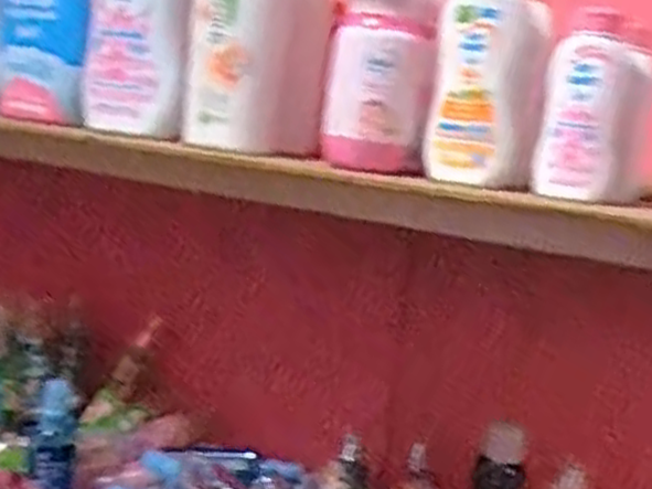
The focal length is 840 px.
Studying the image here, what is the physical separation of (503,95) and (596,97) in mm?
60

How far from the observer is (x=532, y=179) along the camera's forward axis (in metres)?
0.566

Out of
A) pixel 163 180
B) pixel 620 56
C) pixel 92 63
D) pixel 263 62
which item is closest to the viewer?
pixel 620 56

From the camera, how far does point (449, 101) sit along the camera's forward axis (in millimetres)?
579

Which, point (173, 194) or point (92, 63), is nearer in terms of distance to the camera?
point (92, 63)

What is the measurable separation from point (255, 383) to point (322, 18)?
16.41 inches

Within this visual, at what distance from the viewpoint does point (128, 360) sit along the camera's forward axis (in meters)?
0.911

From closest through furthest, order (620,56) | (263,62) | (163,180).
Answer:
(620,56), (263,62), (163,180)

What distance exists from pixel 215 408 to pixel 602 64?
0.572 metres

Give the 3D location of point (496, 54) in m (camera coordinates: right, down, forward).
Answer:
(0.113, -0.125, 0.557)

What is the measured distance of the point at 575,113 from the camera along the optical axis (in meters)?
0.540

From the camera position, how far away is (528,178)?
1.876 feet

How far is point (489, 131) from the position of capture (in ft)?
1.839

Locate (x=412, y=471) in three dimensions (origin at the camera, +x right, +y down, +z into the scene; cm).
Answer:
(8.0, 21.2, 77.5)

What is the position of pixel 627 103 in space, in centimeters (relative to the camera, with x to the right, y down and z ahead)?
(19.8, -9.3, 55.2)

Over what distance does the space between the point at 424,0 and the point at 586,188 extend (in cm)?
18.4

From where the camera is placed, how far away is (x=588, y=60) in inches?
21.12

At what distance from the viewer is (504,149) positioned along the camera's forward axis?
22.34 inches

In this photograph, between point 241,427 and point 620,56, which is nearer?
point 620,56

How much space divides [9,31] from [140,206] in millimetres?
212

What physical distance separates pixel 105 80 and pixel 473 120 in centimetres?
33.5

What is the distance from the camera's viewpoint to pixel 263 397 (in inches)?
36.68

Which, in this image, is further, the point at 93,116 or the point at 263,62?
the point at 93,116
